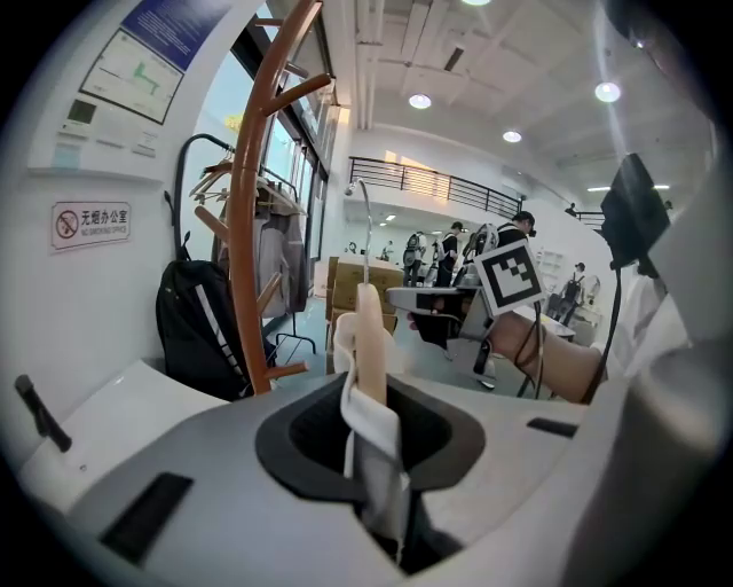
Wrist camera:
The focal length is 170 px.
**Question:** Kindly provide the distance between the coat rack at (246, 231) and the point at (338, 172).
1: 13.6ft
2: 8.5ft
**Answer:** 1: 13.6ft

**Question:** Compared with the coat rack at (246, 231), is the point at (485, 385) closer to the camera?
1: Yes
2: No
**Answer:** 2: No

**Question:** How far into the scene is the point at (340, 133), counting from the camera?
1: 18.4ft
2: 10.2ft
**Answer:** 2: 10.2ft

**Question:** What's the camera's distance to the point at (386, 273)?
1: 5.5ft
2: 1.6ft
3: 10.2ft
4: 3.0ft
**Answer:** 4: 3.0ft

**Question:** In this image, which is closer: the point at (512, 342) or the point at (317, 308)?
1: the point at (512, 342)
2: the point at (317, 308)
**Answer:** 1: the point at (512, 342)

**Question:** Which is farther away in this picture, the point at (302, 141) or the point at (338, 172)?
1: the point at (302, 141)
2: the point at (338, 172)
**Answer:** 2: the point at (338, 172)

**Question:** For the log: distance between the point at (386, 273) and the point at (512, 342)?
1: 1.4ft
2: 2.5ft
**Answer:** 2: 2.5ft

